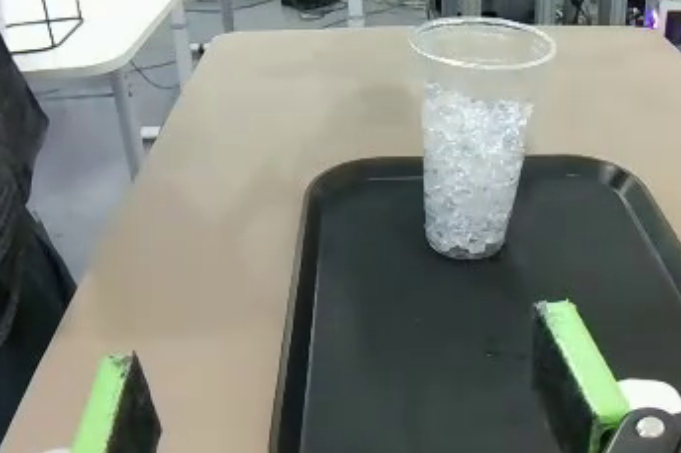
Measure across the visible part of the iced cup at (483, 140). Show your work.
Actual size ≈ 15.8 cm
Edges: (483, 18), (483, 256)
Size in the image = 256 - 18 = 238 px
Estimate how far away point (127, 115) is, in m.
1.164
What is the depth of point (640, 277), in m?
0.441
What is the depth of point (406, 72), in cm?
77.4
